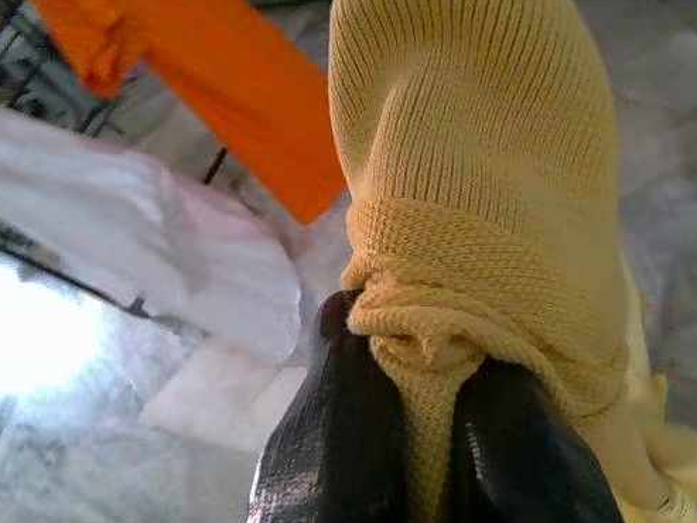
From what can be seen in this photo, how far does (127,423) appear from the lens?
4.032 feet

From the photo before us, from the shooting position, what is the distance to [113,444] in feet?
4.017

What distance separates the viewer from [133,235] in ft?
2.514

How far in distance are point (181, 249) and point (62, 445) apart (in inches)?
29.36

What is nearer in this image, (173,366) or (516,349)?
(516,349)

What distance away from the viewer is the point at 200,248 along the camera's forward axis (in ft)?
2.958

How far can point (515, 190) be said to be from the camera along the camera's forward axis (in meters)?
0.096

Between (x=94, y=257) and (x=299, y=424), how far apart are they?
0.752 metres

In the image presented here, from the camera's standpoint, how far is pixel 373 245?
0.280 feet

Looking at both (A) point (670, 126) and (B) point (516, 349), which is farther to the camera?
(A) point (670, 126)

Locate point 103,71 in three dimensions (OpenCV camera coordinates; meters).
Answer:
(-0.285, -0.222, 0.696)

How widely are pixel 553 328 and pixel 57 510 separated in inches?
55.87

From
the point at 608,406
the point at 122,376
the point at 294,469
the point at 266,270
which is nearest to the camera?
the point at 294,469

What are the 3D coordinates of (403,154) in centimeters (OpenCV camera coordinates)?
(0.9, -1.7, 9.5)

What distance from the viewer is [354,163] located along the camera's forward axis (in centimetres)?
12.0

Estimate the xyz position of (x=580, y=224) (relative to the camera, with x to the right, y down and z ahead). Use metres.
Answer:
(0.043, -0.007, 0.105)

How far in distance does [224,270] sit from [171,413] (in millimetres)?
405

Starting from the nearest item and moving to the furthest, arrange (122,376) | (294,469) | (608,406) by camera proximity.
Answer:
1. (294,469)
2. (608,406)
3. (122,376)

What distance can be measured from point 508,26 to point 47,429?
1.534 m

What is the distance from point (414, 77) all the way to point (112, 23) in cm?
68.0

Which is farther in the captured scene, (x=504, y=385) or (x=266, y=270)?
(x=266, y=270)

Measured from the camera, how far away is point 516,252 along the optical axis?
0.084 meters

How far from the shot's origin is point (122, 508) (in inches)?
44.46
